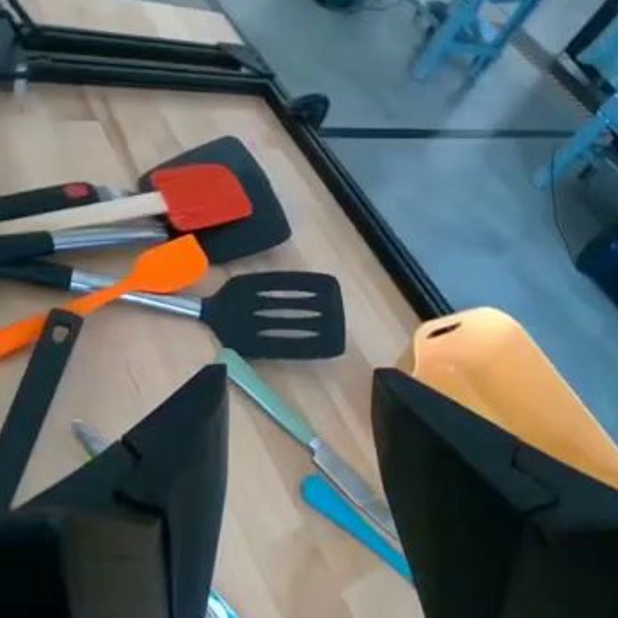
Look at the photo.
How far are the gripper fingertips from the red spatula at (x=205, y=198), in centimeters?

43.0

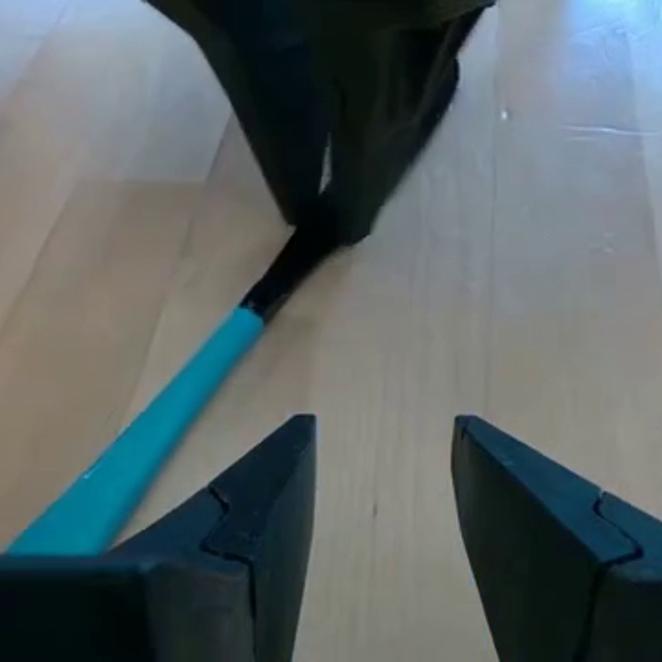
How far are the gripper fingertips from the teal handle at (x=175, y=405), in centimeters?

7.0

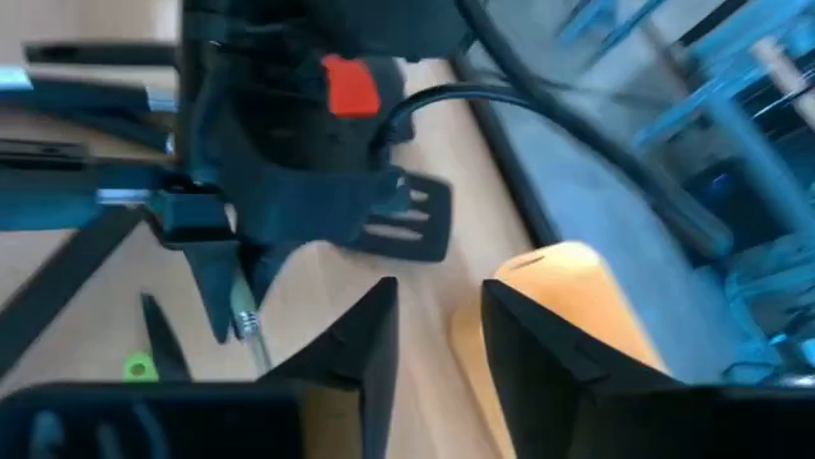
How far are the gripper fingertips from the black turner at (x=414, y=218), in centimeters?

23.8

